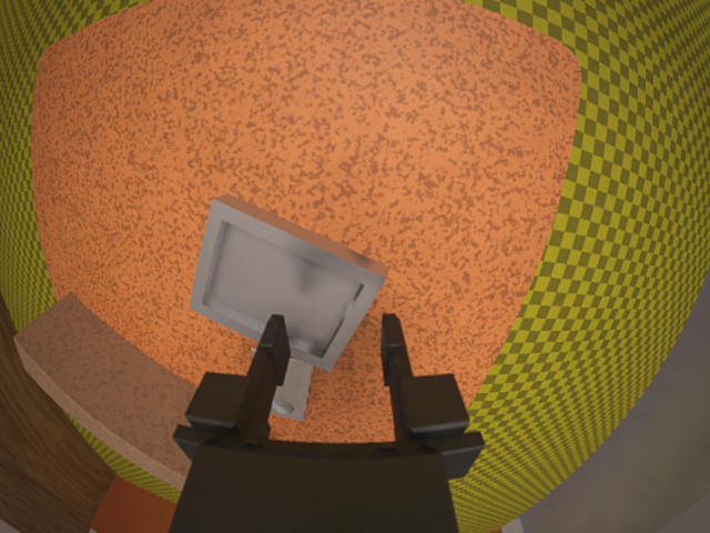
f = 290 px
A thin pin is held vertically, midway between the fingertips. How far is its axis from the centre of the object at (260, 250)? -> 3cm.
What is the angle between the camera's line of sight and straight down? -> 24°.
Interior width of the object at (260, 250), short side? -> 5cm.
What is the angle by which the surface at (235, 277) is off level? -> 0°.
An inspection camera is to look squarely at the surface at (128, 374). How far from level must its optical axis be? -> 0°.
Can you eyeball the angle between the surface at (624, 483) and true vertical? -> 0°.
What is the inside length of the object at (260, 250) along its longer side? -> 8cm.
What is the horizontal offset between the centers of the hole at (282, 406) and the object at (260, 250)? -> 10cm.
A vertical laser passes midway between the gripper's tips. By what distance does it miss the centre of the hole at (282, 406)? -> 10cm.
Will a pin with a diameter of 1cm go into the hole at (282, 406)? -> Yes.
